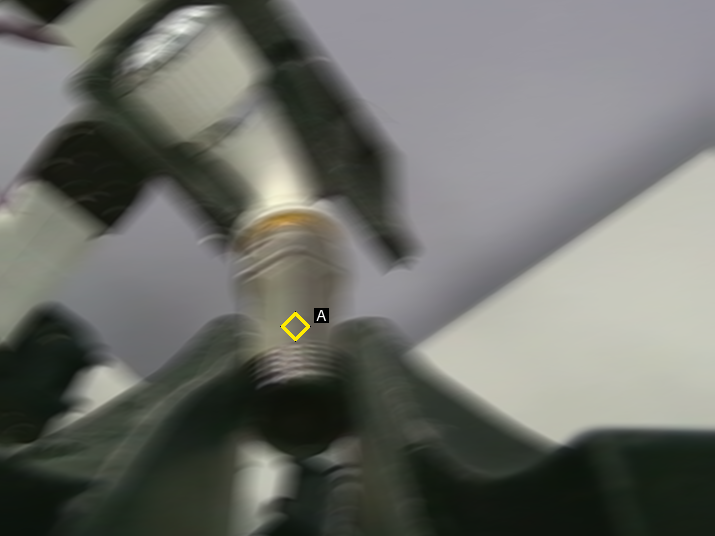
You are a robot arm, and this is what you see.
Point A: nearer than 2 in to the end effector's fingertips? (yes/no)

yes

